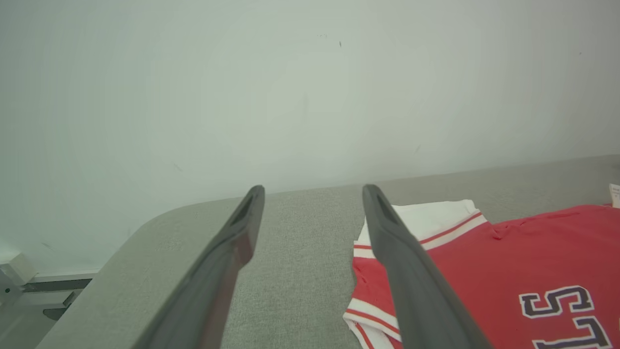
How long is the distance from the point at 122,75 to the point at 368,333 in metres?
0.644

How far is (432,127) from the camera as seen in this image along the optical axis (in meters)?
0.580

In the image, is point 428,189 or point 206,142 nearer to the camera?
point 428,189

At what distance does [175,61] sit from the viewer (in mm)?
500

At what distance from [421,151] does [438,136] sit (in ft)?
0.172

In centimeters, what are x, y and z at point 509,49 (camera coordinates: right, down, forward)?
(43.7, -27.5, 52.2)

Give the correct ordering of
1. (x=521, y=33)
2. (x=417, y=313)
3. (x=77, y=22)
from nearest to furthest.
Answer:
(x=417, y=313) → (x=77, y=22) → (x=521, y=33)

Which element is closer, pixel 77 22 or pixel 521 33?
pixel 77 22

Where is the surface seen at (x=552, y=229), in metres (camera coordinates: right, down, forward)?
(0.291, 0.066, 0.274)

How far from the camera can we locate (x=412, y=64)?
0.523 meters

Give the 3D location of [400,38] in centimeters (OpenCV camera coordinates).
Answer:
(18.6, -28.1, 50.4)

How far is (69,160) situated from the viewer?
0.569 m

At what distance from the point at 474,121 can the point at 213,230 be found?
625 mm

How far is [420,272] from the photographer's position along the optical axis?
0.227 feet

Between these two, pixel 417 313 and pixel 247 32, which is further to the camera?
pixel 247 32

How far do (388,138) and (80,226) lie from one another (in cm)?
85.9

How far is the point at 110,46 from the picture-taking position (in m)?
0.483

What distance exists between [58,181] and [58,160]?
6.1 cm

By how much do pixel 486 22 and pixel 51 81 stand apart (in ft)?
3.073

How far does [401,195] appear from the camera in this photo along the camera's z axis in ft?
1.290

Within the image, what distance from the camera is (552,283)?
21.5 centimetres

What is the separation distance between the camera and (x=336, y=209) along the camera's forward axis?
0.372 meters

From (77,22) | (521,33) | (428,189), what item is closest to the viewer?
(428,189)
